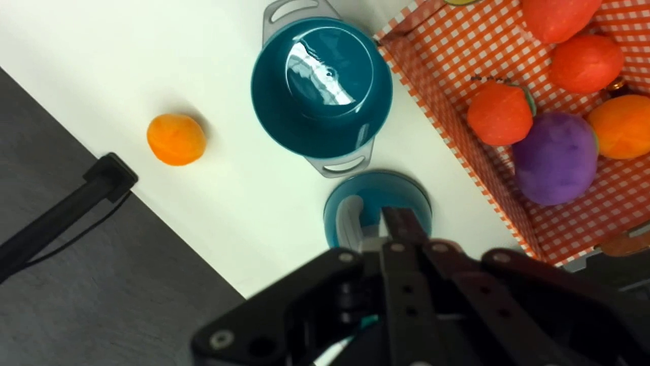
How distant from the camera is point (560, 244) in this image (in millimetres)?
344

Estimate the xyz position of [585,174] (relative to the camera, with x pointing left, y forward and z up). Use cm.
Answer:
(-22.1, 31.9, 0.8)

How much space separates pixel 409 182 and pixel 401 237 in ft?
0.895

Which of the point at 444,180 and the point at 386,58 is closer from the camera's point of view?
the point at 386,58

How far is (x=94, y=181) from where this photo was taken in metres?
0.414

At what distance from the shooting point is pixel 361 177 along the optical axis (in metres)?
0.406

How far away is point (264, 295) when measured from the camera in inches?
4.03

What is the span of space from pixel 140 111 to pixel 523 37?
385 mm

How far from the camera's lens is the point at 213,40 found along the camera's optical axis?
360 mm

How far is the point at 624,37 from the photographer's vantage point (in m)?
0.298

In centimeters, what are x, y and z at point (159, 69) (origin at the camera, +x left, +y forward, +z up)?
(16.9, 37.9, 11.5)

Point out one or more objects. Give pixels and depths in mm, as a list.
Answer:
- pot (277,119): 336 mm
- teal kettle (378,190): 384 mm
- orange toy (176,140): 372 mm

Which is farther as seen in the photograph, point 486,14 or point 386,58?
point 486,14

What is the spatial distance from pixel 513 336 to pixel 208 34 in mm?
363

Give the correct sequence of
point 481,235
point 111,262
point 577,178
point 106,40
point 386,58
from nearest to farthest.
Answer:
1. point 386,58
2. point 577,178
3. point 106,40
4. point 481,235
5. point 111,262

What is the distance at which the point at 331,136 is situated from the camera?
0.356 m

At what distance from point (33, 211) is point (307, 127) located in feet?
2.708

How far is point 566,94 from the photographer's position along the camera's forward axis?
1.139 ft
